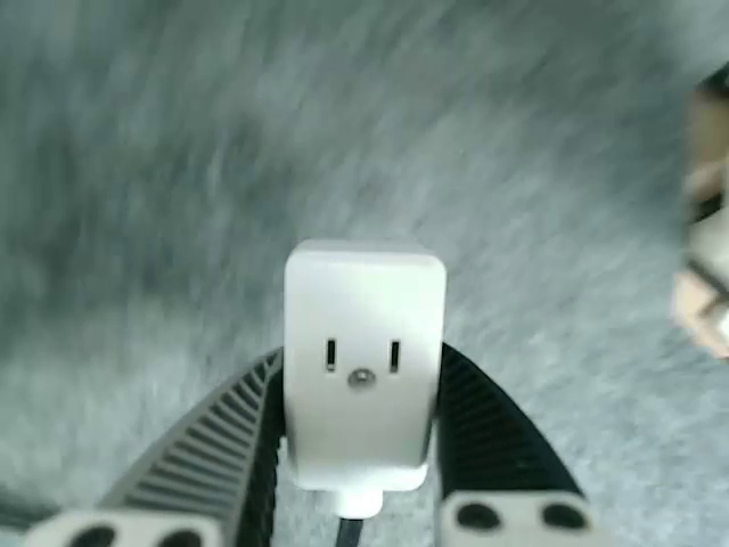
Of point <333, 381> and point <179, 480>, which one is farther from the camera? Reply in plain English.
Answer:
It's point <333, 381>.
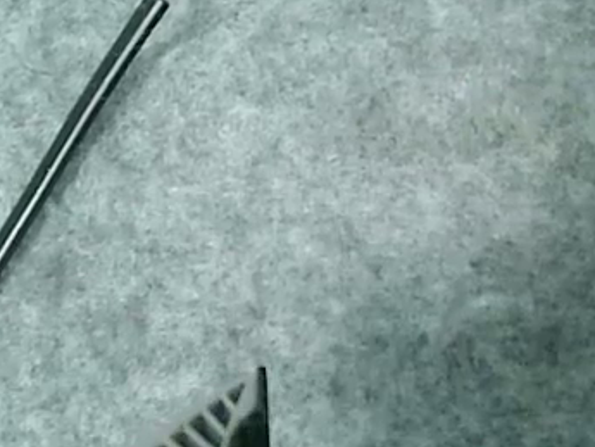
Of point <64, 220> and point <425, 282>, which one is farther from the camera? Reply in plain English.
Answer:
It's point <64, 220>.
